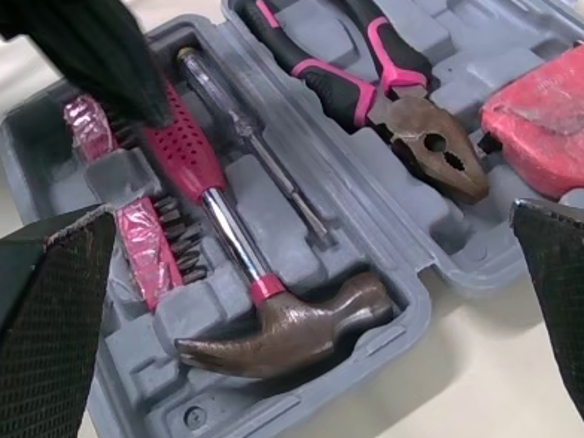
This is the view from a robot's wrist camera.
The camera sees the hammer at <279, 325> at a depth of 205 mm.
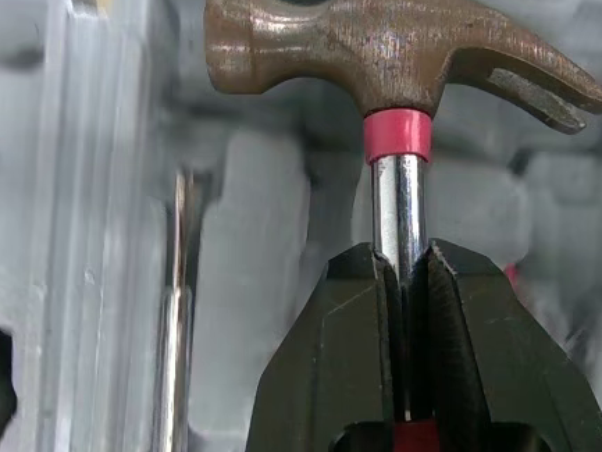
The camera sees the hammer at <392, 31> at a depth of 96 mm.
